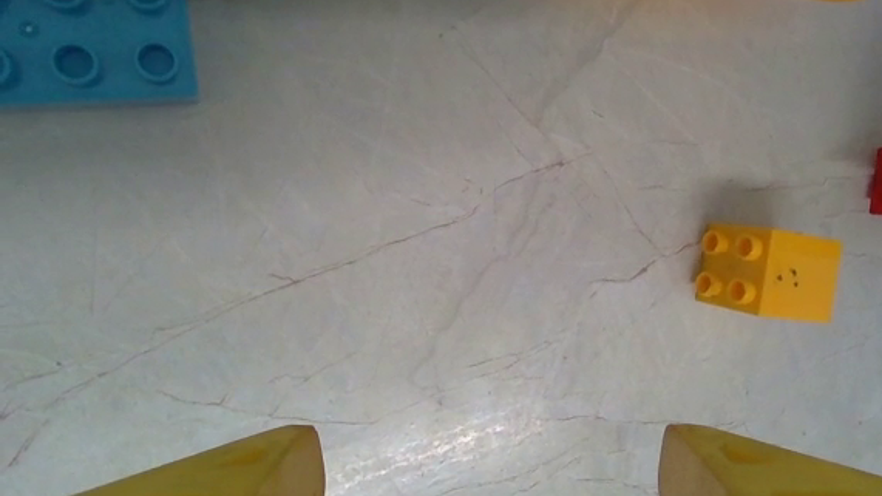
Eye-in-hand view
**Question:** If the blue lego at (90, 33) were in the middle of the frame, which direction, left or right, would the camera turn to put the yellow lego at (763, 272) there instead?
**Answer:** Right

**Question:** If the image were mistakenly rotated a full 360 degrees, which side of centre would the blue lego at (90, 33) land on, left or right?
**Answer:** Left

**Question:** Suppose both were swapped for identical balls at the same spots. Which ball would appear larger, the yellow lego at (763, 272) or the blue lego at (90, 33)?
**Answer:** The blue lego

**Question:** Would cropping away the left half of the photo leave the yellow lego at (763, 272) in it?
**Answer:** Yes

